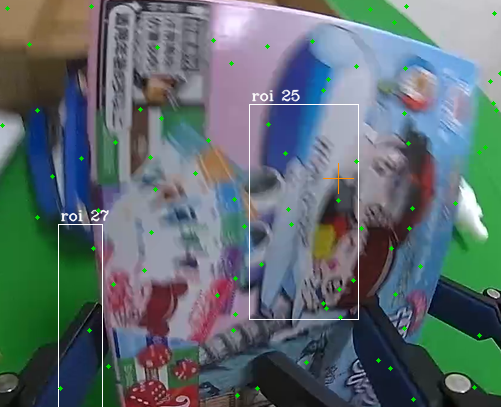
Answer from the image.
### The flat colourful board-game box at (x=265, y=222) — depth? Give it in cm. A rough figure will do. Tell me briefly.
Maybe 10 cm.

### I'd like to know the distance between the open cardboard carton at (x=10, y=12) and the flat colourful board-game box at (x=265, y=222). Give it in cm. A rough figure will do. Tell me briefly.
roughly 37 cm

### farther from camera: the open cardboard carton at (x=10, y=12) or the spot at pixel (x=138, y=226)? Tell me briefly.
I'd go with the open cardboard carton at (x=10, y=12).

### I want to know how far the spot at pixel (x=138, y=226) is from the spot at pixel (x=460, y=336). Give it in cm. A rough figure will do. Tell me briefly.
Around 30 cm, point to point.

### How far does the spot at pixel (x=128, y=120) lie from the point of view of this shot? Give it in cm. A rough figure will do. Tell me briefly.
8 cm from the camera.

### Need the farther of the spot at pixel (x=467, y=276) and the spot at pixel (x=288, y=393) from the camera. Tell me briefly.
My answer is the spot at pixel (x=467, y=276).

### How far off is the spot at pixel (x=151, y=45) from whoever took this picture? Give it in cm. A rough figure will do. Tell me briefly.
Roughly 7 cm.

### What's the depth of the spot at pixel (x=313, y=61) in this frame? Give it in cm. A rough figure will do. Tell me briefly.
Its depth is about 9 cm.

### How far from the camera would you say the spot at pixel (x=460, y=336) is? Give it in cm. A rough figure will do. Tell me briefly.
It's roughly 27 cm from the lens.

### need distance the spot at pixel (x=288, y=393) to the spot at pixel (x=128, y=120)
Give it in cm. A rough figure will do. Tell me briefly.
8 cm or so.

